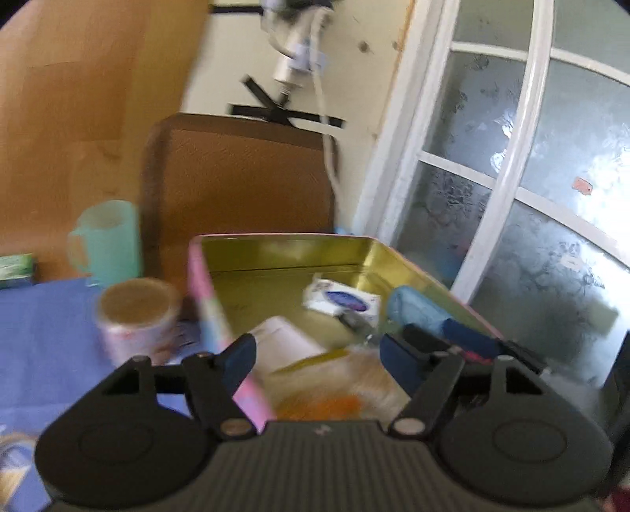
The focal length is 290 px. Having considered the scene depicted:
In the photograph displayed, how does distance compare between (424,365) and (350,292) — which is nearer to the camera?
(424,365)

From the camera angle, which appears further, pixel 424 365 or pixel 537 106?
pixel 537 106

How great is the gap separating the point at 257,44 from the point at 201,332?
0.428 metres

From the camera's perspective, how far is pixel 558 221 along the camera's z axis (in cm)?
32.9

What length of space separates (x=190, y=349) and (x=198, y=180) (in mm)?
253

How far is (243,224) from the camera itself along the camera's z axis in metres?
0.469

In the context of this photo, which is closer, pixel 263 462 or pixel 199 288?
pixel 263 462

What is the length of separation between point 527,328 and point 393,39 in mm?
622

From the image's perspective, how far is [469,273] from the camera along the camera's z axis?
45.9 centimetres

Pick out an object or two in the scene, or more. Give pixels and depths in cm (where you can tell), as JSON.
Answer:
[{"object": "tape roll", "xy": [135, 315], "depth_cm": 21.9}, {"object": "frosted glass door", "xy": [530, 197]}, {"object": "blue oval label", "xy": [342, 301], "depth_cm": 38.2}, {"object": "blue cloth", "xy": [46, 334]}, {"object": "teal mug", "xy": [106, 240], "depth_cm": 29.2}, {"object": "white pack", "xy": [284, 338], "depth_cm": 28.2}]

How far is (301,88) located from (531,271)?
48.9cm

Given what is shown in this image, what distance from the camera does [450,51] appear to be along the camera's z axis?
44.7 centimetres

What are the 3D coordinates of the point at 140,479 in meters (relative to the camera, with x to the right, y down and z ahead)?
(-0.035, 0.041, 0.037)

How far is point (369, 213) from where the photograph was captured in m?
0.641

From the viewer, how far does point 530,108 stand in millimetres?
317

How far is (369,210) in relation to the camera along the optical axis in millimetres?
638

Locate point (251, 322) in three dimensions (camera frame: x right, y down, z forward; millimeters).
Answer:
(-77, 58, 312)

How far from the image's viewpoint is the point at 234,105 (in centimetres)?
39.4
